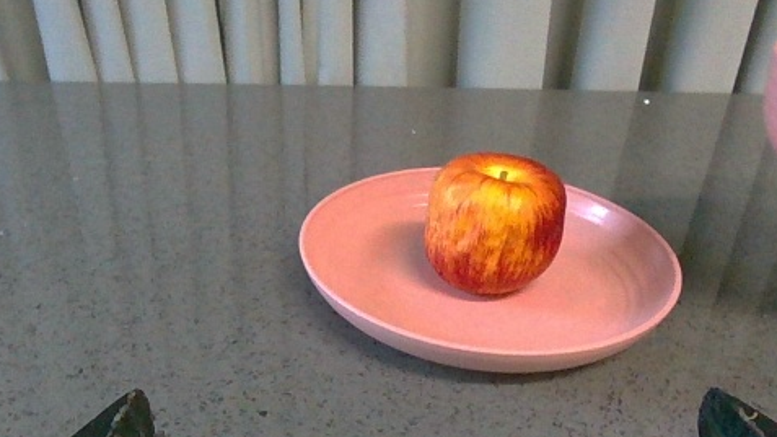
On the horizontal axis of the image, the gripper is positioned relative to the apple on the left.
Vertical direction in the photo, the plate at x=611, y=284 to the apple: up.
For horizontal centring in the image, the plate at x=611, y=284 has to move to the left.
